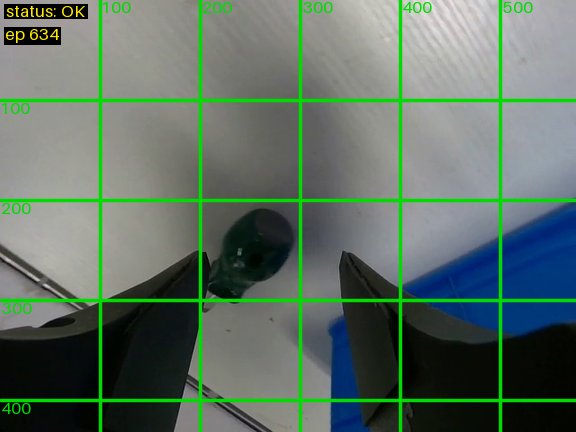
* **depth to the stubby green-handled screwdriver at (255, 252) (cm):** 17.2
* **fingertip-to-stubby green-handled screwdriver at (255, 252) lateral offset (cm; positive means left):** +1.0
